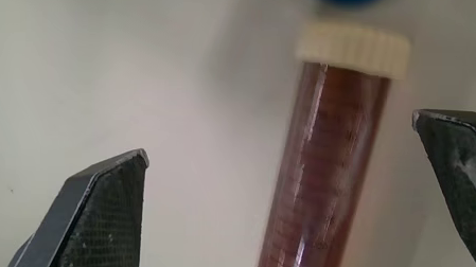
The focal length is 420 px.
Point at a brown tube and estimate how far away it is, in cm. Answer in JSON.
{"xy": [339, 103], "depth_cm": 12.4}
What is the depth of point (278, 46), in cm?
15.8
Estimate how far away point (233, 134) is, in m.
0.164
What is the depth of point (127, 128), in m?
0.184
